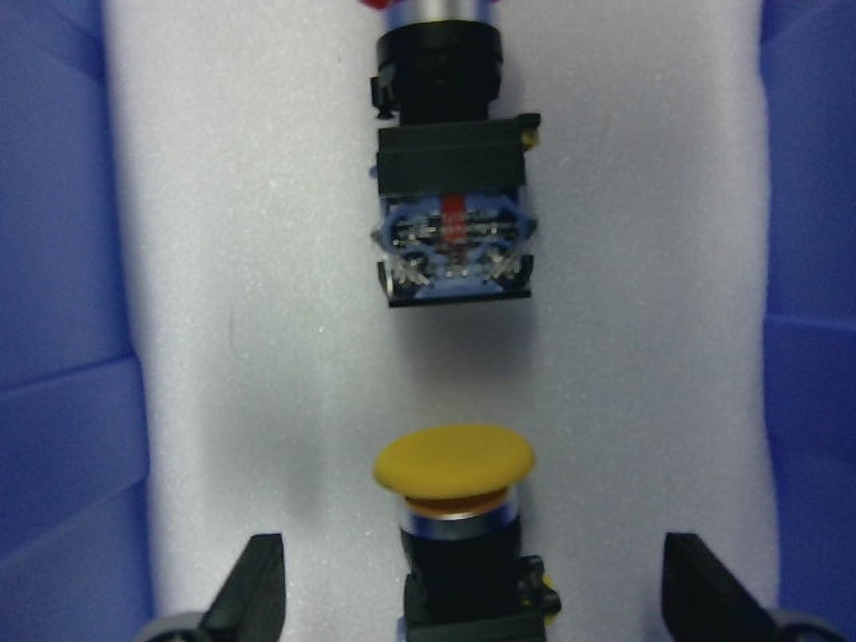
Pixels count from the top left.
### how far up or down should you move the gripper, in its own frame, to line up on the yellow button at (x=464, y=460)? Use inches. Roughly is fine. Say it as you would aloud.
up one inch

